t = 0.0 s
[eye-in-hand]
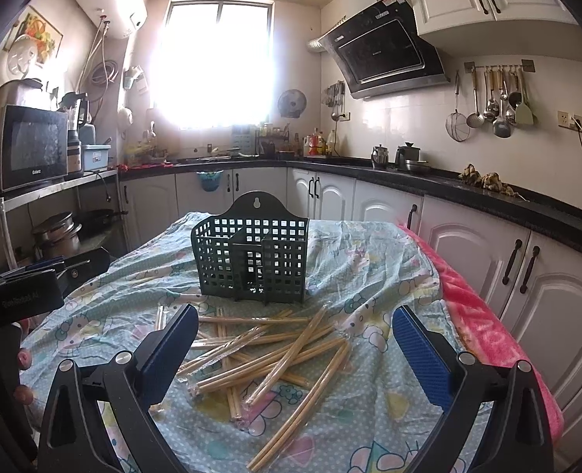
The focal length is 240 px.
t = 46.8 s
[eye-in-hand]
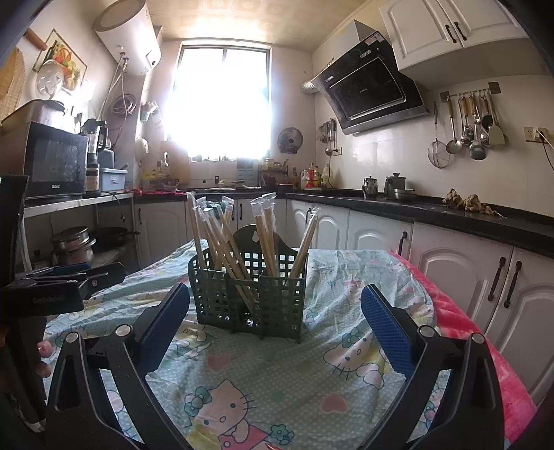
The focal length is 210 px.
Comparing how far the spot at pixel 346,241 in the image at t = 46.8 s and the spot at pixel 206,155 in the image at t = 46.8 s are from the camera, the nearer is the spot at pixel 346,241 in the image at t = 46.8 s.
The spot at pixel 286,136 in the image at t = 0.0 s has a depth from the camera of 2.112m.
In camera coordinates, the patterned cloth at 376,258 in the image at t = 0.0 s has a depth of 0.516m.
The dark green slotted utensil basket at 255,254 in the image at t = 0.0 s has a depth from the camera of 0.357m.
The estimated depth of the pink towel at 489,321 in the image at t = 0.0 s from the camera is 0.279m.
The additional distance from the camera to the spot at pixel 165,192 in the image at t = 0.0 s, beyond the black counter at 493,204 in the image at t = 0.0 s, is 1.019m.
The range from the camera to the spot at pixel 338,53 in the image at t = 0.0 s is 1.386m.
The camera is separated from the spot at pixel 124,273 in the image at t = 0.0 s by 0.418m.
